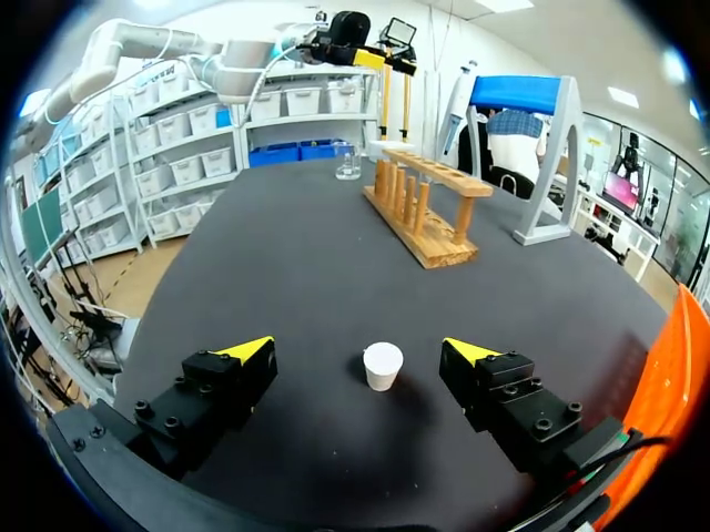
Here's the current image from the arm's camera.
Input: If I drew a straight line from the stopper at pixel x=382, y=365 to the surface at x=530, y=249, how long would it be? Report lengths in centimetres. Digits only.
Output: 27.9
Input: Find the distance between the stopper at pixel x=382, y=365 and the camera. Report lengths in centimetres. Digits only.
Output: 11.3
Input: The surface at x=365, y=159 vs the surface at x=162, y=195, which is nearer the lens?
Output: surface at x=365, y=159
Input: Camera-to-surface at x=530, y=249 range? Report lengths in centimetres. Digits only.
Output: 26.2
